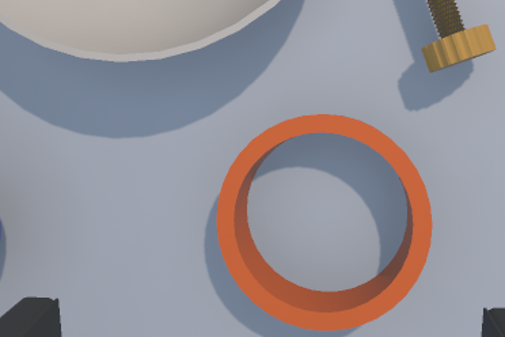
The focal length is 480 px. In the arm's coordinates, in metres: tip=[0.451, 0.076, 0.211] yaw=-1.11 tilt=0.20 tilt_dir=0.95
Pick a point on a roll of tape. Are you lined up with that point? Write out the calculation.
Roll of tape: pixel (300, 298)
Spot straight below the gripper: (313, 224)
Error right in the image ~ -0.004 m
Error up in the image ~ -0.030 m
Image right, in the arm's axes = (cos(yaw), sin(yaw)) = (cos(-1.11), sin(-1.11)) = (0.445, -0.896)
Image up, in the arm's axes = (-sin(yaw), cos(yaw)) = (0.896, 0.445)
Move = error right * image right + error up * image up = -0.004 * (0.445, -0.896) + (-0.030) * (0.896, 0.445) = (-0.029, -0.010) m
Target = tip + move = (0.451, 0.076) + (-0.029, -0.010) = (0.422, 0.066) m
Length of the move = sqrt((-0.029)**2 + (-0.010)**2) = 0.031 m
Lined up (within 0.02 m)? 0.031 >= 0.02, so no
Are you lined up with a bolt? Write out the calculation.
Bolt: pixel (443, 7)
Spot straight below the gripper: (313, 224)
Error right in the image ~ 0.054 m
Error up in the image ~ 0.098 m
Image right, in the arm's axes = (cos(yaw), sin(yaw)) = (cos(-1.11), sin(-1.11)) = (0.445, -0.896)
Image up, in the arm's axes = (-sin(yaw), cos(yaw)) = (0.896, 0.445)
Move = error right * image right + error up * image up = 0.054 * (0.445, -0.896) + 0.098 * (0.896, 0.445) = (0.112, -0.005) m
Target = tip + move = (0.451, 0.076) + (0.112, -0.005) = (0.563, 0.071) m
Length of the move = sqrt(0.112**2 + (-0.005)**2) = 0.112 m
Lined up (within 0.02 m)? 0.112 >= 0.02, so no
